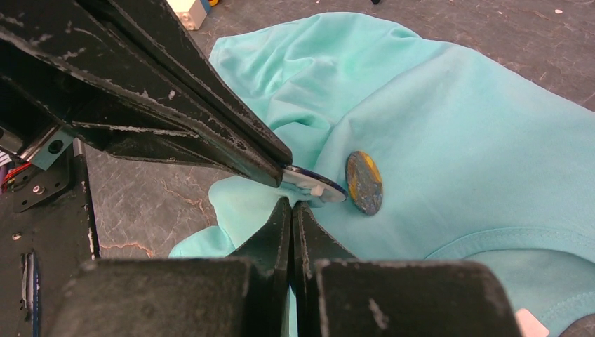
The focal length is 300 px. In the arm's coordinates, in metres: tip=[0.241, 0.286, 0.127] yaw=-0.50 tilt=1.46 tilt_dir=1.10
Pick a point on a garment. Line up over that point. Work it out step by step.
Garment: at (478, 143)
Where the gripper would land: (292, 203)
Gap right in the picture ≈ 0.142 m
Gap up in the picture ≈ 0.092 m
Picture right, in the arm's axes = (cos(yaw), sin(yaw)) = (cos(-0.50), sin(-0.50)) = (0.878, -0.479)
Picture up, in the arm's axes = (-sin(yaw), cos(yaw)) = (0.479, 0.878)
Move = gap right * picture right + gap up * picture up = 0.142 * (0.878, -0.479) + 0.092 * (0.479, 0.878) = (0.169, 0.013) m
Goal = tip + move = (0.241, 0.286) + (0.169, 0.013) = (0.410, 0.299) m
Length of the move = sqrt(0.169^2 + 0.013^2) = 0.169 m
Already lined up (within 0.02 m)? 0.169 >= 0.02, so no
